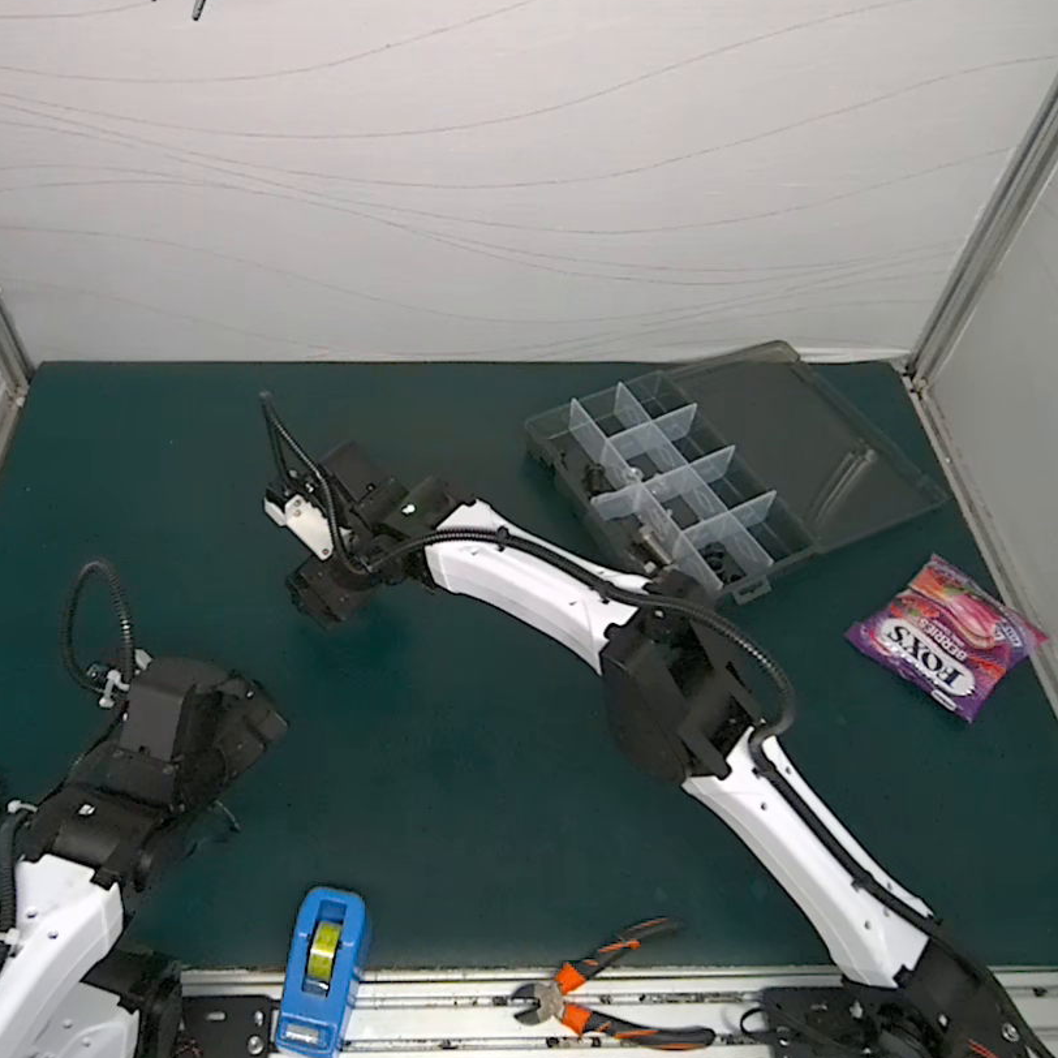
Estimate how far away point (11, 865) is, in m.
0.551
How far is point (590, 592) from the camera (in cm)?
67.5
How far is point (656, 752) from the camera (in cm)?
63.6
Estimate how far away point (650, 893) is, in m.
0.830
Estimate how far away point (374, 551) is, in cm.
76.7
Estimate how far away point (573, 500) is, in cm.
106.7
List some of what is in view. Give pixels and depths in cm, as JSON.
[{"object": "clear compartment organizer box", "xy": [742, 455], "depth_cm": 110.8}, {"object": "pink Fox's candy bag", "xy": [951, 639], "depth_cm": 96.6}]
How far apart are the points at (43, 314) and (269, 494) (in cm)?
48.9
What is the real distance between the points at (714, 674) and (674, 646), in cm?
3.5
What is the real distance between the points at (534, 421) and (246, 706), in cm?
51.0
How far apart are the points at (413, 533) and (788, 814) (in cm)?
33.9
